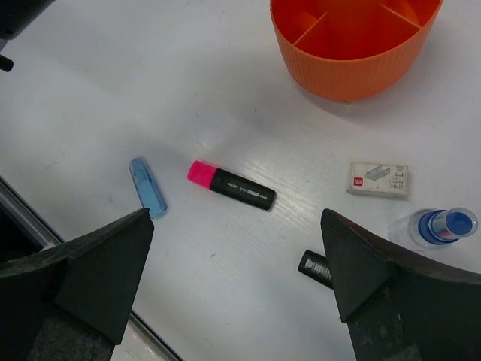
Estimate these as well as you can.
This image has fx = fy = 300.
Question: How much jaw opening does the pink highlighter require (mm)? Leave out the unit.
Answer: 25

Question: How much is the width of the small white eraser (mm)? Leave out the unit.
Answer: 31

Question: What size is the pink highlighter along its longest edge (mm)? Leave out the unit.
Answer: 106

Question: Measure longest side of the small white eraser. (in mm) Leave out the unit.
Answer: 52

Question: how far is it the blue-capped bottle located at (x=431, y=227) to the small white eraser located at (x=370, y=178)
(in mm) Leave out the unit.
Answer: 107

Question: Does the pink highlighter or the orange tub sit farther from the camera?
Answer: pink highlighter

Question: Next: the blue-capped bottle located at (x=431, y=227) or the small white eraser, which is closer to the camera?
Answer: blue-capped bottle

